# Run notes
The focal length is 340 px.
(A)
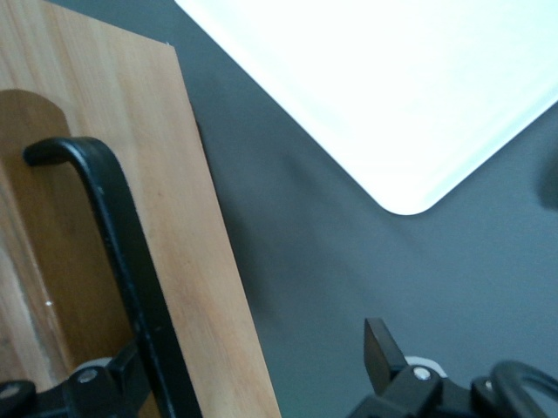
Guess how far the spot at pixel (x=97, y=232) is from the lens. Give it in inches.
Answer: The spot at pixel (x=97, y=232) sits about 5.8 inches away.
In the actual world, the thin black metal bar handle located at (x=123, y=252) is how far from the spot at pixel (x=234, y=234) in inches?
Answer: approx 12.2 inches
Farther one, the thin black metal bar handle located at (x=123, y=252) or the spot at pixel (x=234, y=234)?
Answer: Looks like the spot at pixel (x=234, y=234).
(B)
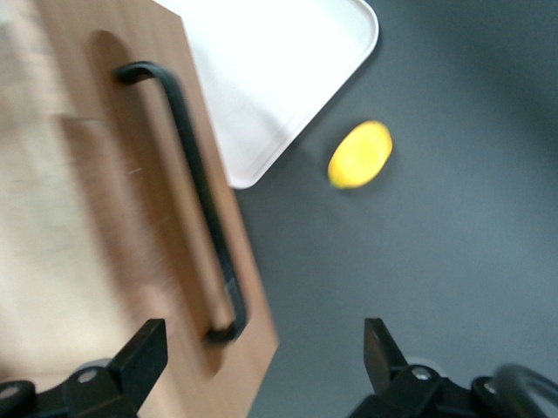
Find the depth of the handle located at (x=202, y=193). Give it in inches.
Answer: 8.2 inches, roughly.
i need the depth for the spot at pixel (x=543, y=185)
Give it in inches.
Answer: Around 14.3 inches.
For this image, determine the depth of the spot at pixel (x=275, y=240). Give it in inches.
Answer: It's 18.4 inches away.
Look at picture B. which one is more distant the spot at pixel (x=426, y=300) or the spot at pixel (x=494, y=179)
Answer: The spot at pixel (x=426, y=300), it's more distant.
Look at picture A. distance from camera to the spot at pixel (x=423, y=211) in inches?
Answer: Depth: 12.7 inches.
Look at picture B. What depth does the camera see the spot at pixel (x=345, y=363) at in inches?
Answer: I'd say 19.2 inches.
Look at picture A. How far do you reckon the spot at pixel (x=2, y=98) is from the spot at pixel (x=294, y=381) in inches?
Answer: 16.7 inches
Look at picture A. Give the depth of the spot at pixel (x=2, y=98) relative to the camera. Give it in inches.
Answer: 5.1 inches from the camera.
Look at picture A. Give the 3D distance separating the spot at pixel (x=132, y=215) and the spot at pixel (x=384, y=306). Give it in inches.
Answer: 12.2 inches
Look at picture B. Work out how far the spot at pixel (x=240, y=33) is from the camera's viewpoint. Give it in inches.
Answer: Roughly 16.1 inches from the viewpoint.
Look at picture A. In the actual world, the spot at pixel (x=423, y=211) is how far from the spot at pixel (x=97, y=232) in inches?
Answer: Roughly 11.0 inches in a straight line.
